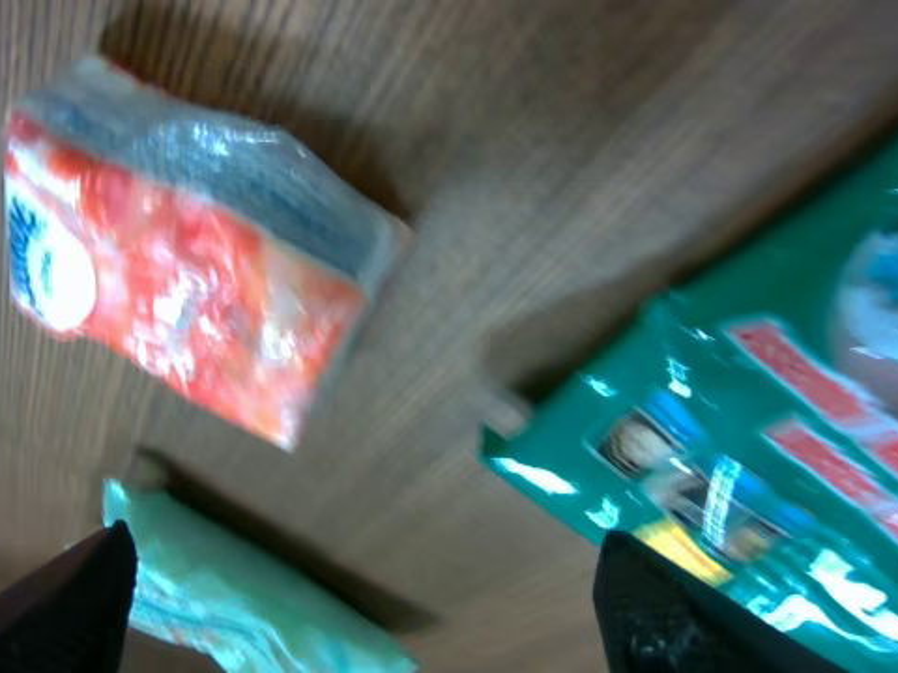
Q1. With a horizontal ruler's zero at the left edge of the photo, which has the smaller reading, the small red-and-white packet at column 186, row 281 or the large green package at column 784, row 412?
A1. the small red-and-white packet

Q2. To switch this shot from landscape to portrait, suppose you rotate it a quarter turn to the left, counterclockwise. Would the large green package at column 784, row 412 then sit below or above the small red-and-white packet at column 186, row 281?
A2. above

